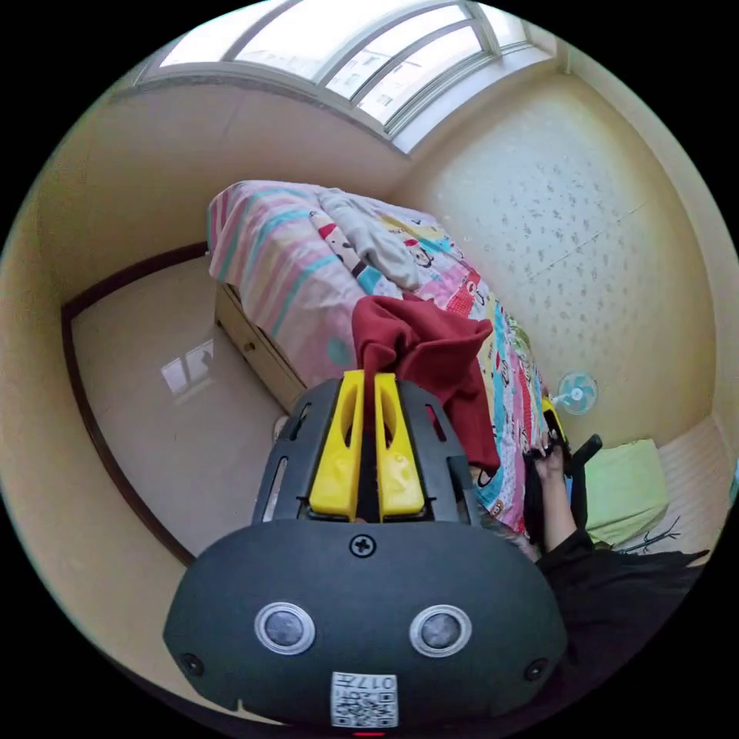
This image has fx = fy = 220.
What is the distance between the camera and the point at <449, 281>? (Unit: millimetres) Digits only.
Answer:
879
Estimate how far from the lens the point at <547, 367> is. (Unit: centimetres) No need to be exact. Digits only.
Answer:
152
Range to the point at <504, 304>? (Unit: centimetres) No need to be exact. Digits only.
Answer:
149
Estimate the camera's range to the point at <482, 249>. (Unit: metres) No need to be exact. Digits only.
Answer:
1.36
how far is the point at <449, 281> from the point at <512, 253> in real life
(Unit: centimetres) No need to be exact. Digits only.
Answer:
94
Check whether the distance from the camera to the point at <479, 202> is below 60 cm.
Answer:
nope
